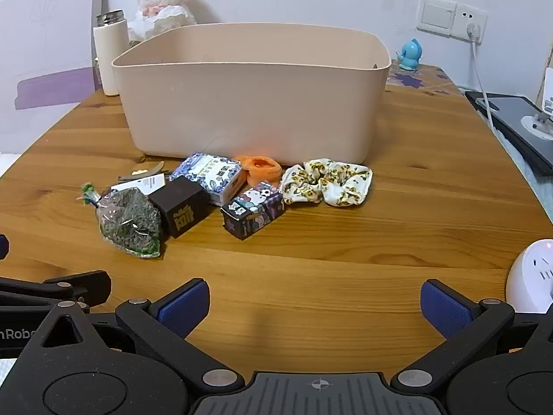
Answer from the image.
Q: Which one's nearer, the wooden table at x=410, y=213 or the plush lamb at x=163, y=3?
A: wooden table
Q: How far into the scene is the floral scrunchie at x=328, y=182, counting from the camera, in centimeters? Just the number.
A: 30.1
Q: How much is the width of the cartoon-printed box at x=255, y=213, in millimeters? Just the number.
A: 34
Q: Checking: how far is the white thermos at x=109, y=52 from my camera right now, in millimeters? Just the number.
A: 439
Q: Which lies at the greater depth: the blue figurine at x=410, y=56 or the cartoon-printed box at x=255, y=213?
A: blue figurine
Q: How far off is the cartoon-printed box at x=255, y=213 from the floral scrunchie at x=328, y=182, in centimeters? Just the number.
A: 7.5
